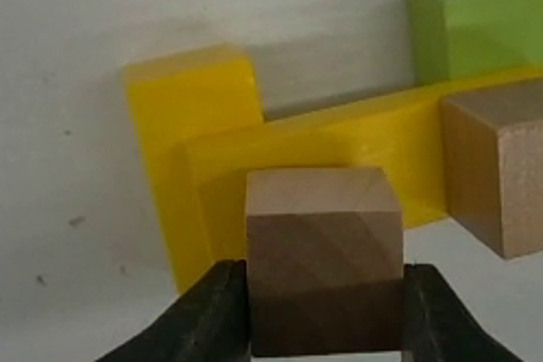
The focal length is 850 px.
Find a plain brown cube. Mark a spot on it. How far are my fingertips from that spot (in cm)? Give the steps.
Where the fingertips would meet: pixel (318, 324), depth ≈ 14.8 cm
Plain brown cube: pixel (533, 149), depth ≈ 14.8 cm
Forward = object depth − fingertip depth = 14.8 − 14.8 = 0.0 cm
Right of the fingertips ≈ 3.7 cm
Down from the fingertips ≈ -3.0 cm
Distance = √(forward² + right² + down²) = √(0.0² + 3.7² + (-3.0)²) = 4.8 cm
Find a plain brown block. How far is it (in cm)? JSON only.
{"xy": [323, 230], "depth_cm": 13.7}
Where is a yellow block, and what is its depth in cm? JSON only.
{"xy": [203, 90], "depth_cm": 16.5}
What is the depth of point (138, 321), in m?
0.199
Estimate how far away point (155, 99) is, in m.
0.163
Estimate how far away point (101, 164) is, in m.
0.187
